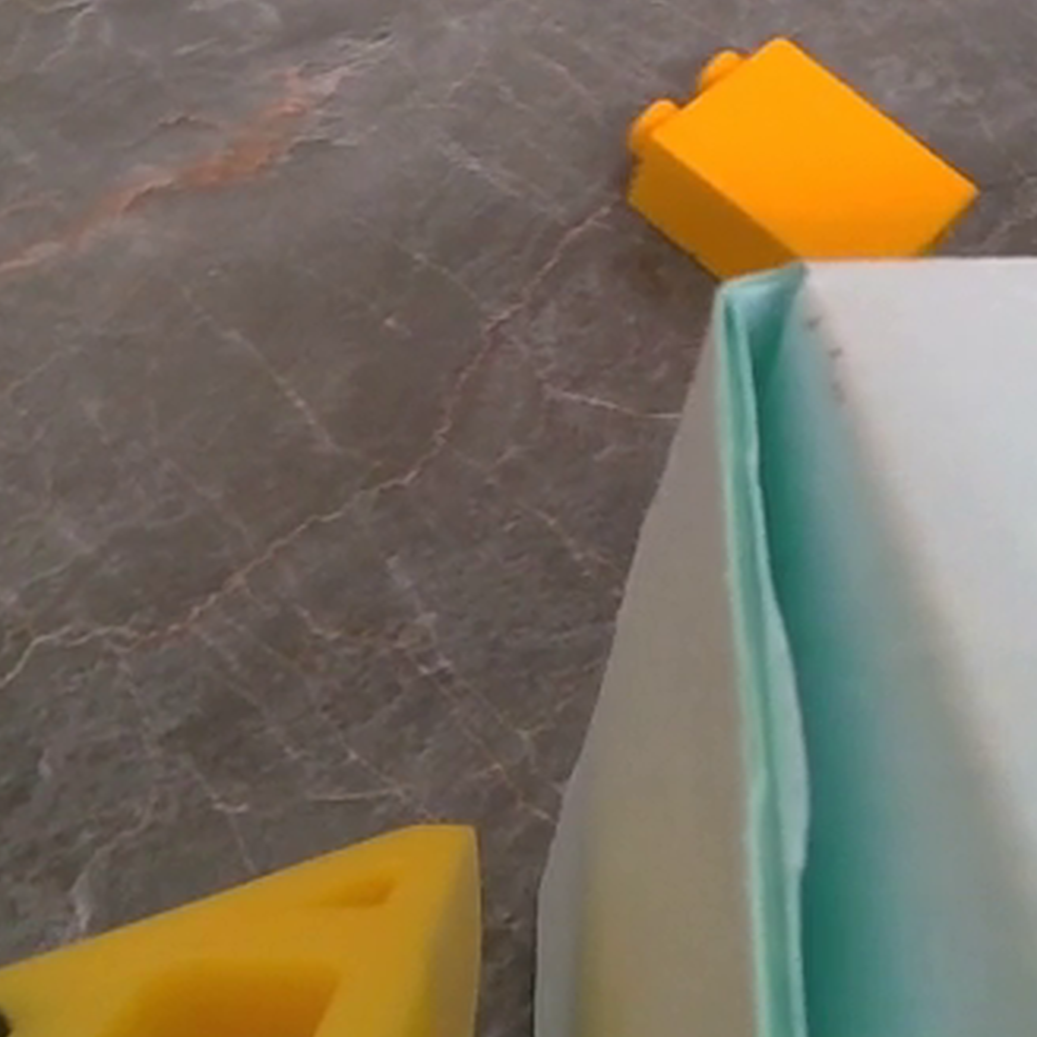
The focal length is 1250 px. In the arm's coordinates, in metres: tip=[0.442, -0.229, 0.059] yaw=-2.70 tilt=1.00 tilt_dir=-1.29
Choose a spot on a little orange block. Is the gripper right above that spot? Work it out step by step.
Little orange block: at (779, 165)
Where the gripper would land: (517, 950)
Offset right in the image ≈ 0.033 m
Offset up in the image ≈ 0.102 m
Image right, in the arm's axes = (cos(yaw), sin(yaw)) = (cos(-2.70), sin(-2.70)) = (-0.904, -0.427)
Image up, in the arm's axes = (-sin(yaw), cos(yaw)) = (0.427, -0.904)
Move = offset right × image right + offset up × image up = 0.033 × (-0.904, -0.427) + 0.102 × (0.427, -0.904) = (0.014, -0.106) m
Goal = tip + move = (0.442, -0.229) + (0.014, -0.106) = (0.456, -0.335) m
Distance to move = √(0.014² + (-0.106)²) = 0.107 m
Lined up (within 0.02 m)? 0.107 ≥ 0.02, so no
